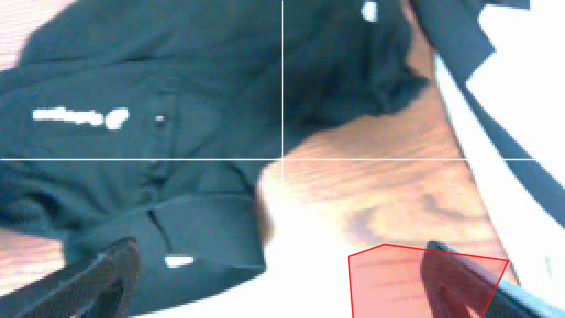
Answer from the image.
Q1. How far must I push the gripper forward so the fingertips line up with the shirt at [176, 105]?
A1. Approx. 227 millimetres.

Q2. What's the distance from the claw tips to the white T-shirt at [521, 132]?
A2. Approx. 273 millimetres.

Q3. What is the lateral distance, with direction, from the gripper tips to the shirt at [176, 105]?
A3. 112 millimetres to the left.

